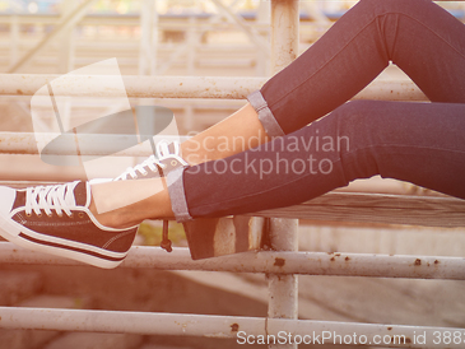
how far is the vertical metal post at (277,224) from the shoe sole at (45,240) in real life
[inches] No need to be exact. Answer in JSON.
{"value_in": 19}
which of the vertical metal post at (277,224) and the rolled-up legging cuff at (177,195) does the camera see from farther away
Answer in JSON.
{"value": "vertical metal post"}
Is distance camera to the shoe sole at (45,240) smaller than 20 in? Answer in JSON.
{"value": false}
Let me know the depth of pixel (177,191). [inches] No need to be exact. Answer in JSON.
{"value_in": 37}
